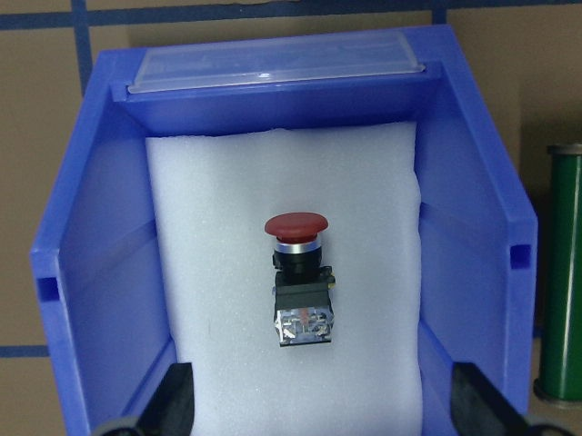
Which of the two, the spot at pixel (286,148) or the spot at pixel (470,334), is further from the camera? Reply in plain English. The spot at pixel (286,148) is deeper.
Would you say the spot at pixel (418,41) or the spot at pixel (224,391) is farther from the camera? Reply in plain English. I'd go with the spot at pixel (224,391).
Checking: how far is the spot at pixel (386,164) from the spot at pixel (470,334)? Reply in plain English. Approximately 4.4 inches.
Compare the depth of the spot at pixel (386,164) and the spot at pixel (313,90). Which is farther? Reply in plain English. The spot at pixel (386,164) sits farther back.
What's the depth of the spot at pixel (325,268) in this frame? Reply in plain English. Maybe 10.6 inches.
